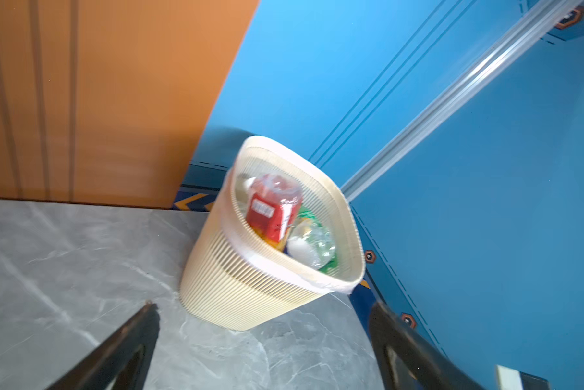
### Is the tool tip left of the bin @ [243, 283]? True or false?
False

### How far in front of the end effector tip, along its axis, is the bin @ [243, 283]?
16.9 cm

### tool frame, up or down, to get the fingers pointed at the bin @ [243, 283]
Down

